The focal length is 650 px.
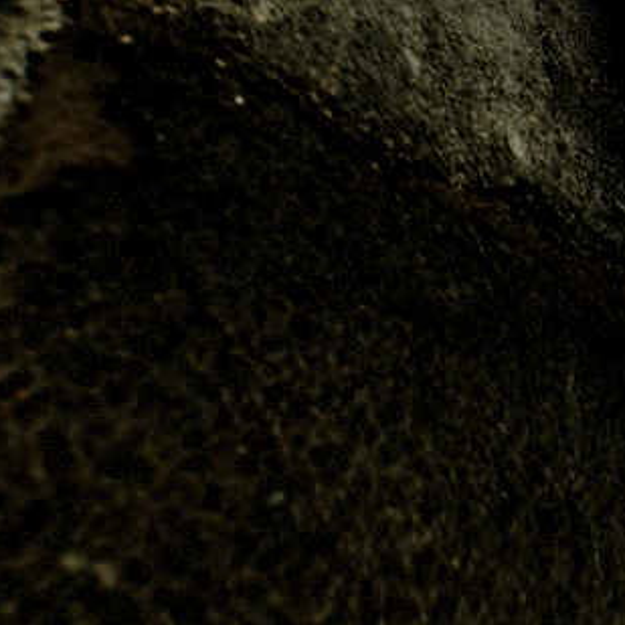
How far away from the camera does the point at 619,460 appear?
10.0ft

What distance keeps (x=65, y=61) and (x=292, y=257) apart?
0.97 m

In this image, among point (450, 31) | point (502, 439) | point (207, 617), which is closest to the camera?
point (207, 617)

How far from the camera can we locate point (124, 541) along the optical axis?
5.78 feet

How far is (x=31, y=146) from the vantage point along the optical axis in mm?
1979

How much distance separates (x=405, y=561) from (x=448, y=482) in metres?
0.34

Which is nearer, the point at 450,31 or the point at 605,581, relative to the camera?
the point at 605,581

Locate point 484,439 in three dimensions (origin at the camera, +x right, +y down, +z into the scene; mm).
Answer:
(701, 494, 2590)

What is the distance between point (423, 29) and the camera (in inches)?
140

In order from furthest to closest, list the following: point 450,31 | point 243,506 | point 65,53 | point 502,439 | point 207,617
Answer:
point 450,31, point 502,439, point 65,53, point 243,506, point 207,617

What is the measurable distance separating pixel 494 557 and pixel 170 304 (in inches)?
57.2

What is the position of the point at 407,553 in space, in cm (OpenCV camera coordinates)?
(33, 76, 220)

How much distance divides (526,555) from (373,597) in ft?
2.47

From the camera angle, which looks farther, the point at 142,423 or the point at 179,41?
the point at 179,41

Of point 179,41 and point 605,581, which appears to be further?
point 605,581

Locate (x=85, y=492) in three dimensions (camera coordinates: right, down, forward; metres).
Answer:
(-0.53, 0.42, 1.75)

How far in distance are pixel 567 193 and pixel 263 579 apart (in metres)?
2.94

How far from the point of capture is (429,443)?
2.42 m

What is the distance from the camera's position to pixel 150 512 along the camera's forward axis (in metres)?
1.82

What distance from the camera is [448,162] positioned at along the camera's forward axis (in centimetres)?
317

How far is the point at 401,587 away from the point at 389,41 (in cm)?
257

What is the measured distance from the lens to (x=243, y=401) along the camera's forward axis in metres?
2.07

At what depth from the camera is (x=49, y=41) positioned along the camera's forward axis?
2.14 meters
